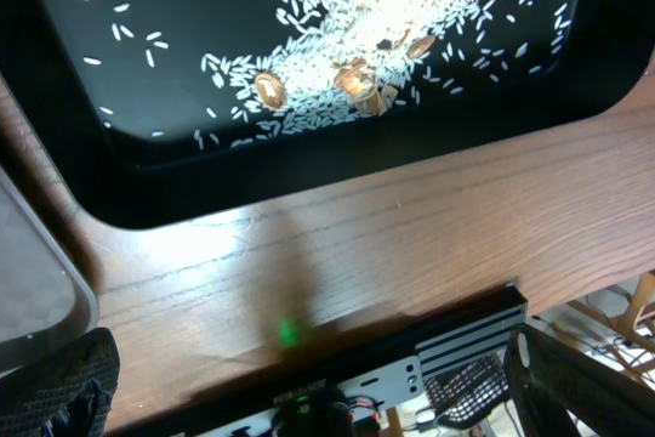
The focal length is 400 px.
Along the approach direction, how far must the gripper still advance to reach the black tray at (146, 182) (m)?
Approx. 0.115 meters.
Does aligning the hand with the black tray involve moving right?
no
